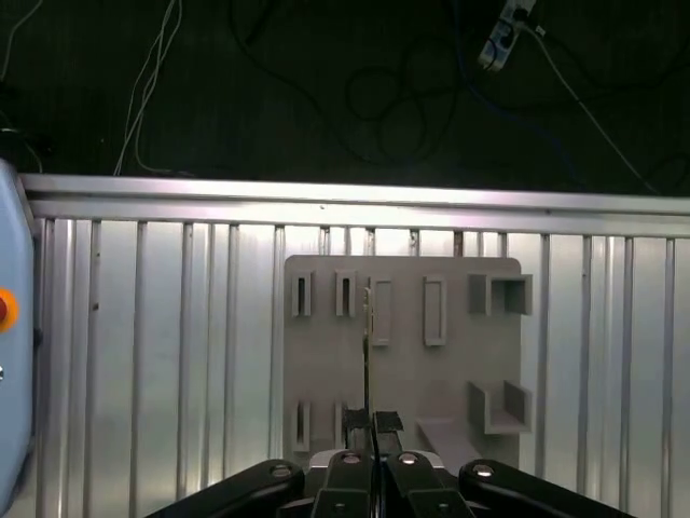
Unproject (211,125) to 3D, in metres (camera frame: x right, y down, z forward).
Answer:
(-0.367, -0.390, 1.189)

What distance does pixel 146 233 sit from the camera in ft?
1.225

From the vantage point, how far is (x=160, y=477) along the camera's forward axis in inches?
14.51

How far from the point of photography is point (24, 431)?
13.13 inches

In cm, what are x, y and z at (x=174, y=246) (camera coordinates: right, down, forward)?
(-14.7, -1.6, 37.1)

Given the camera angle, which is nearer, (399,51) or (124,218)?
(124,218)

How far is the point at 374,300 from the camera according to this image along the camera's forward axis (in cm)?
35.9

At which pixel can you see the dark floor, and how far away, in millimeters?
(377, 97), 1207 millimeters

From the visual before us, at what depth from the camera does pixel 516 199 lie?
38.4cm

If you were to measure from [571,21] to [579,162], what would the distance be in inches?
16.34

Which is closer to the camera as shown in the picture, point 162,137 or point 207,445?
point 207,445

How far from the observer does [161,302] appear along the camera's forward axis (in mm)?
370

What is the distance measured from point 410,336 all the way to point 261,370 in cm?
13.3

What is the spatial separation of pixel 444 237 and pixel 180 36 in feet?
3.815

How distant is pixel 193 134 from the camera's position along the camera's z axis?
46.72 inches

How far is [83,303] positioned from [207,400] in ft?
0.447

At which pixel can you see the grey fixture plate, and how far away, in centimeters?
(400, 378), 37.1 centimeters

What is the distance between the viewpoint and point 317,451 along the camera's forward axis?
1.179 ft
